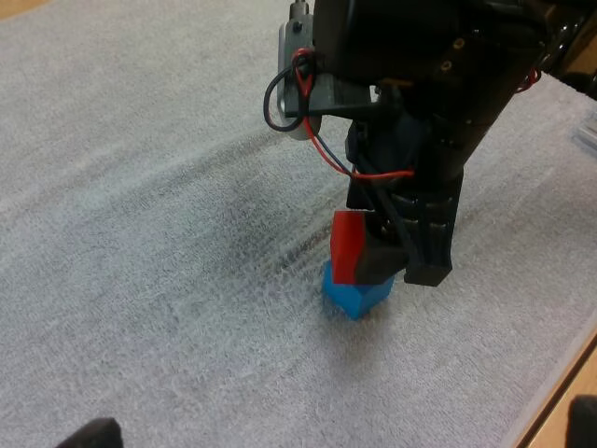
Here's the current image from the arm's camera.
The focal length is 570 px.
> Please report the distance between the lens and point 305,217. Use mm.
Roughly 534 millimeters.
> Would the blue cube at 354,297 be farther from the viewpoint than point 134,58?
Nope.
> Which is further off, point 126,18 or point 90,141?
Point 126,18.
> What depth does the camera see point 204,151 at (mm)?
Roughly 573 millimeters.
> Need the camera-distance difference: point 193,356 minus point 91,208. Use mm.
Roughly -77 millimeters.
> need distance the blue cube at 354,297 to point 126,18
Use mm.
Roughly 478 millimeters.
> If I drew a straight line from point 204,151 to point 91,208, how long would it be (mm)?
Roughly 123 millimeters.
